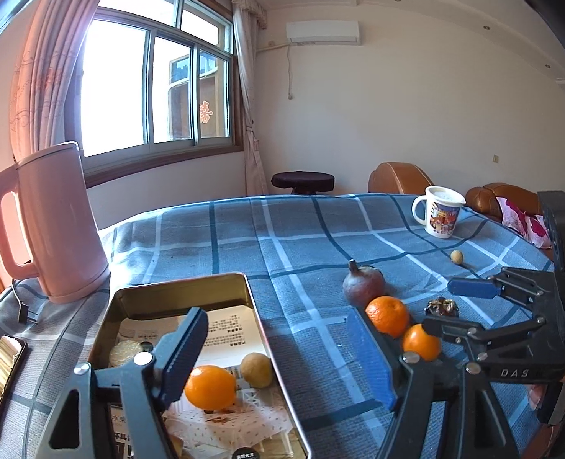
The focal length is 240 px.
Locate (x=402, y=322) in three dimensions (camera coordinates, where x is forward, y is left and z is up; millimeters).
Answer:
(187, -115, -86)

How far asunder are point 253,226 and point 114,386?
1.248ft

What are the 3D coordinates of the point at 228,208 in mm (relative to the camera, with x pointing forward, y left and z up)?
(444, 103, 42)

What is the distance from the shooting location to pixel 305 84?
2.224m

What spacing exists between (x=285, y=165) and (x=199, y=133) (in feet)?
3.724

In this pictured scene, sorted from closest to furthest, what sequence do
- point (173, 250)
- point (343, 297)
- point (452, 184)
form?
point (343, 297), point (173, 250), point (452, 184)

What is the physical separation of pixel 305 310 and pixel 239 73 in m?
2.445

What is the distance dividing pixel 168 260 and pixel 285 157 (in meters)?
2.407

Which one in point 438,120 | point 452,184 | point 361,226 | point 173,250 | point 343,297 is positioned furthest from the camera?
point 452,184

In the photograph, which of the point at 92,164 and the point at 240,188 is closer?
the point at 92,164

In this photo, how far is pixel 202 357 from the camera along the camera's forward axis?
18.3cm

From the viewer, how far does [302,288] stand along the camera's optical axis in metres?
0.287

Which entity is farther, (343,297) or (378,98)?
(378,98)

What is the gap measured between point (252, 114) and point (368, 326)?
2.555 metres

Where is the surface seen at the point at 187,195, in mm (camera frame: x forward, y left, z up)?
(1605, 687, 258)

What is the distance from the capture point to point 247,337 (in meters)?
0.209

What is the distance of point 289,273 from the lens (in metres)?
0.318

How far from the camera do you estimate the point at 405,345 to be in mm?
169

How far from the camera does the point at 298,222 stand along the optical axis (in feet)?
1.467

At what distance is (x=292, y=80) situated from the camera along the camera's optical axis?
224.1cm

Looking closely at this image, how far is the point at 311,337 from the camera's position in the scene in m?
0.210

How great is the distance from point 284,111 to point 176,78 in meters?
1.305

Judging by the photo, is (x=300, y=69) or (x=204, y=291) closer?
(x=204, y=291)
